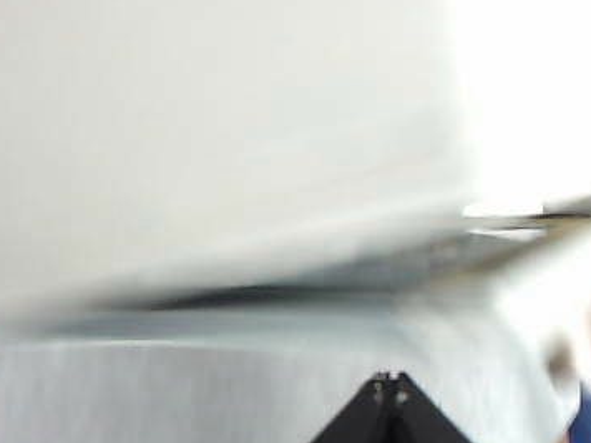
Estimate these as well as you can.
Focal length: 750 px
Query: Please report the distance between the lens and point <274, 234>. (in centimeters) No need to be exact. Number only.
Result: 22
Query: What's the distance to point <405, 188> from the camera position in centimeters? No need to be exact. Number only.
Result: 21
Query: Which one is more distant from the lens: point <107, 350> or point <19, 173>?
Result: point <107, 350>
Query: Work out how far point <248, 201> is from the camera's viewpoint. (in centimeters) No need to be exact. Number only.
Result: 22
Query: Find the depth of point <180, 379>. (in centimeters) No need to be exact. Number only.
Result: 34
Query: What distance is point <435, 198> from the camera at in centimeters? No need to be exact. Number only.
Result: 21
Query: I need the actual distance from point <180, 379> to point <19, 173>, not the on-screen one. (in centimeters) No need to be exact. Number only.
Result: 14
